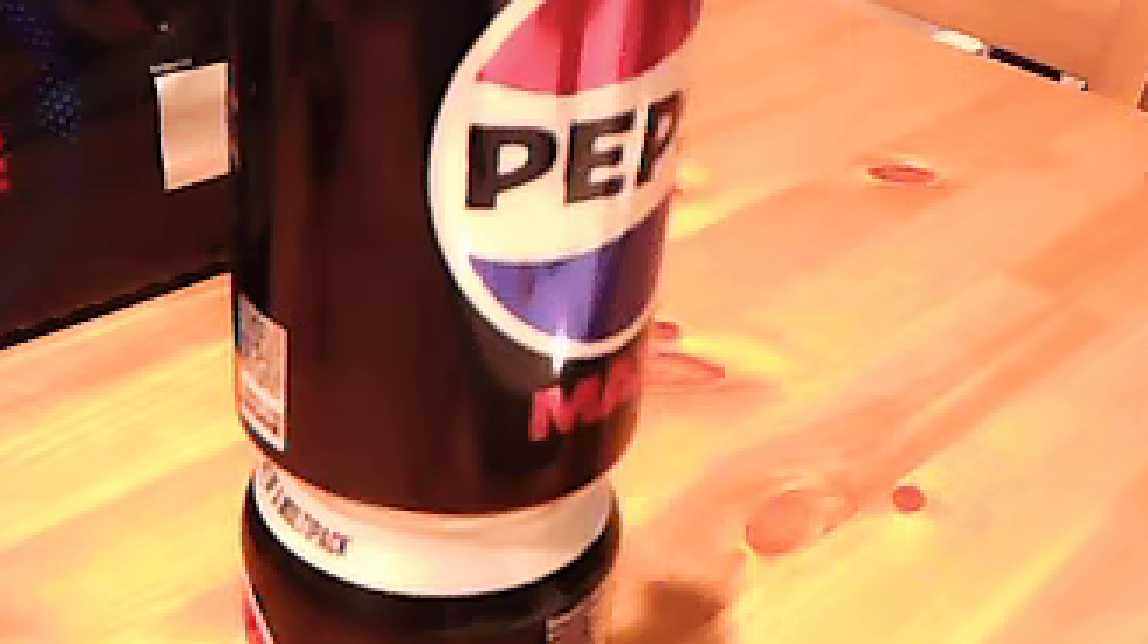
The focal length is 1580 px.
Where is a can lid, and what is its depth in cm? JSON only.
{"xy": [411, 554], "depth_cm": 24.1}
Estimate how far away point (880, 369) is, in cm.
51.8
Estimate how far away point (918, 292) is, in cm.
56.5
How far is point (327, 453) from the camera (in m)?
0.230
